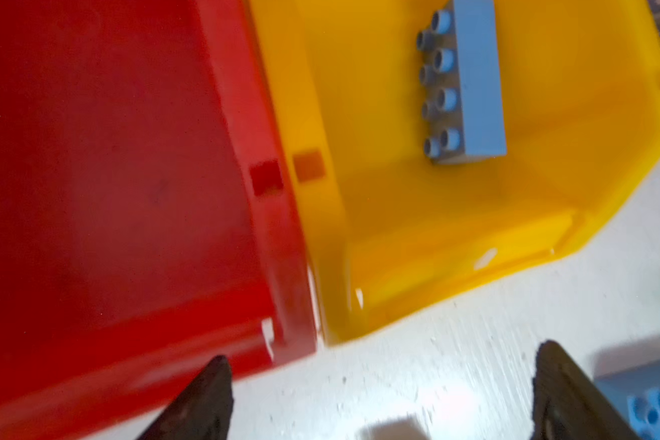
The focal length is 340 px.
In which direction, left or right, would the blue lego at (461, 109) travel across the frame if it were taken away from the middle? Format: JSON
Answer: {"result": "right"}
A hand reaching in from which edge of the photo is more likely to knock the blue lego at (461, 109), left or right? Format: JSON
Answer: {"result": "right"}
